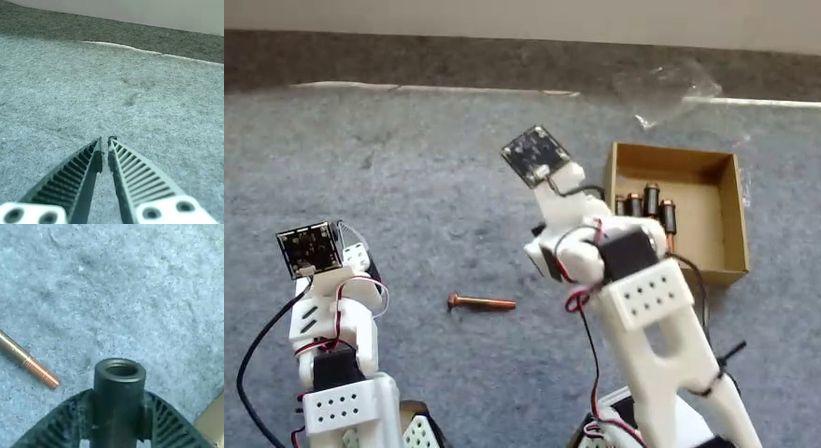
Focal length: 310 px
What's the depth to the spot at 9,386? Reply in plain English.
From the lens, the spot at 9,386 is about 23.4 cm away.

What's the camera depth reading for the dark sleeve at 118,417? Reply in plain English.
Along the camera's viewing axis, the dark sleeve at 118,417 is 11.5 cm out.

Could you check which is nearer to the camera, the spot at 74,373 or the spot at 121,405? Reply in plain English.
Measured from the camera, the closer of the spot at 74,373 and the spot at 121,405 is the spot at 121,405.

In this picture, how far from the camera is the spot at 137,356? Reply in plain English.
The distance from the camera to the spot at 137,356 comes out to 23.7 cm.

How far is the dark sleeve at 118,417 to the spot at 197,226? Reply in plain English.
The distance from the dark sleeve at 118,417 to the spot at 197,226 is 18.7 cm.

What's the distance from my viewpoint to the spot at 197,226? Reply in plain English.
The spot at 197,226 has a depth from the camera of 24.6 cm.

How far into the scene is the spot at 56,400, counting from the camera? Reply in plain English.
Along the camera's viewing axis, the spot at 56,400 is 23.4 cm out.

